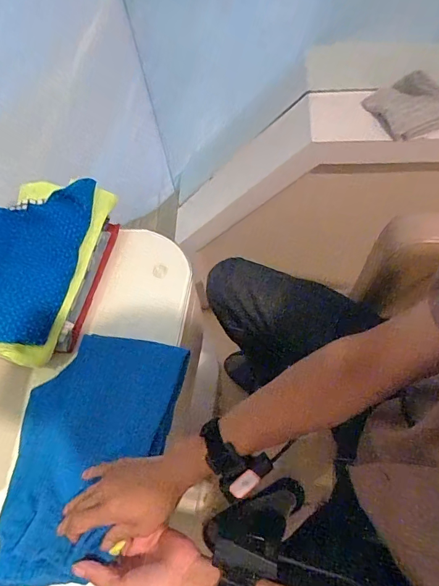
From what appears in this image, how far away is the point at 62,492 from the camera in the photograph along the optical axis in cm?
49.8

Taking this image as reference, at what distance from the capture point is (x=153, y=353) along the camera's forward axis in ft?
1.891

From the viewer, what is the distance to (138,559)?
1.470 ft

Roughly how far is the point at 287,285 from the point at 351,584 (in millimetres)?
451

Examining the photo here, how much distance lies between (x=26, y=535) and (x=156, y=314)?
364 millimetres

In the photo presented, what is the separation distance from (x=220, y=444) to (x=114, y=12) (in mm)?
665

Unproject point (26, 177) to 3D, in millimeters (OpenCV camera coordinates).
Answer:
(-478, -281, 1007)

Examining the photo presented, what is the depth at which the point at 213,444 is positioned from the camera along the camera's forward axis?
431 mm

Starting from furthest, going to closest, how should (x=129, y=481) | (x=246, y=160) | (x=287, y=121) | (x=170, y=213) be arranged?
(x=170, y=213), (x=246, y=160), (x=287, y=121), (x=129, y=481)

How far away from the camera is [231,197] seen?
0.983m

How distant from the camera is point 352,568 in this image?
1.210ft

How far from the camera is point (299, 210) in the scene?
87.9 cm

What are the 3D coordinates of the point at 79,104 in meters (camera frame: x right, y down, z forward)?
(-0.286, -0.381, 0.842)

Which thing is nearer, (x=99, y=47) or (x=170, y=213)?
(x=99, y=47)

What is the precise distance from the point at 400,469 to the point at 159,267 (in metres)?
0.479

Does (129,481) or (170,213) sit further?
(170,213)

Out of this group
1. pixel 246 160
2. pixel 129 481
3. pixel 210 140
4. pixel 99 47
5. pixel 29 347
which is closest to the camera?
pixel 129 481

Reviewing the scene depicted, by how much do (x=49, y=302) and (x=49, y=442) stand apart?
0.202m

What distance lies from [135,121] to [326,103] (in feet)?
1.360

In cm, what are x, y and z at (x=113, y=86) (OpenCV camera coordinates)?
(-20.4, -39.5, 79.7)

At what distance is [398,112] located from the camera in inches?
26.67

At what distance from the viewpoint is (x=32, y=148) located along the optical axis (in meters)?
0.936

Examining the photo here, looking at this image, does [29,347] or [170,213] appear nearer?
[29,347]
